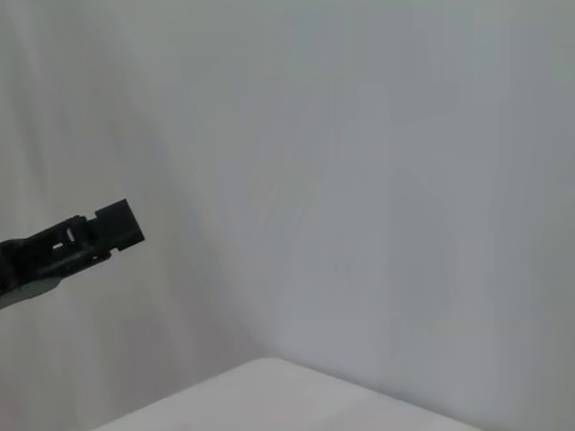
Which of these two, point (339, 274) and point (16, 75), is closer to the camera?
point (339, 274)

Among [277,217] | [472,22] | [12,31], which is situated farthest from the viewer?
[12,31]

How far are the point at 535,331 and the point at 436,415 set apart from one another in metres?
0.147

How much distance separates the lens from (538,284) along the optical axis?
547 mm

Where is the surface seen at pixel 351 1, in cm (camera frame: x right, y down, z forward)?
(5.4, -17.8, 61.7)

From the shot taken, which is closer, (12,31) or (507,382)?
(507,382)

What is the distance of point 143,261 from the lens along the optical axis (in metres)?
1.000

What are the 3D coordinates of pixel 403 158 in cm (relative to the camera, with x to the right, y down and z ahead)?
(9.7, -4.8, 61.7)

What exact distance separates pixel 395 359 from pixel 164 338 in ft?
1.382

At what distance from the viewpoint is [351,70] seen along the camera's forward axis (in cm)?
63.6

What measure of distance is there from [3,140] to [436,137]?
0.877 metres

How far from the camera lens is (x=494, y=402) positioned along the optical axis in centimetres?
60.9

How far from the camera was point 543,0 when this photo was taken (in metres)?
0.489

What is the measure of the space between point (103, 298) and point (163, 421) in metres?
0.409

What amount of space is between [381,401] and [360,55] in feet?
1.061

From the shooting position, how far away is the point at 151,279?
3.276 feet

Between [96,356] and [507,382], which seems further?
[96,356]

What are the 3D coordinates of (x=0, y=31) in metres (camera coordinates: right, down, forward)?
(-0.426, -0.275, 1.145)

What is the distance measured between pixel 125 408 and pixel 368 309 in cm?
60.5

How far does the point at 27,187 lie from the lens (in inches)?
47.94

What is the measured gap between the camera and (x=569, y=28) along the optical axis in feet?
1.575

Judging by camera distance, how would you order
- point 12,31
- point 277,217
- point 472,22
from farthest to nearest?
point 12,31 > point 277,217 > point 472,22

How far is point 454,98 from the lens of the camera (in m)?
0.562
